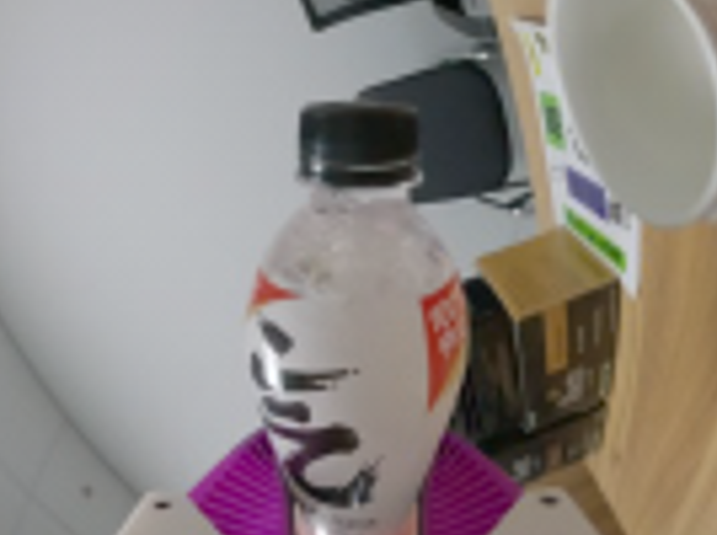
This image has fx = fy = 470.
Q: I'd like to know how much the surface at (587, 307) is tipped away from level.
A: 89°.
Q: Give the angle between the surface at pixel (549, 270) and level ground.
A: 88°.
